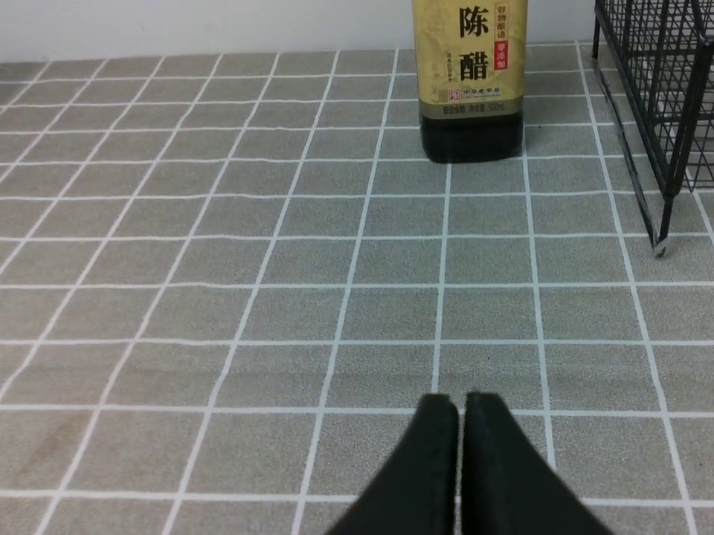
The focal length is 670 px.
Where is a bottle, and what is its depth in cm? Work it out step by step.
Pixel: (470, 30)
Endpoints: (417, 81), (523, 81)
Span in pixels = 523 - 417 = 106 px
True span ≈ 6.1 cm
Depth = focal length * true span / span in pixels = 670 * 6.1 / 106 = 38.6 cm
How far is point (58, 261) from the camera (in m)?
0.36
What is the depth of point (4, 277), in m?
0.35
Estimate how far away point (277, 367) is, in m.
0.30
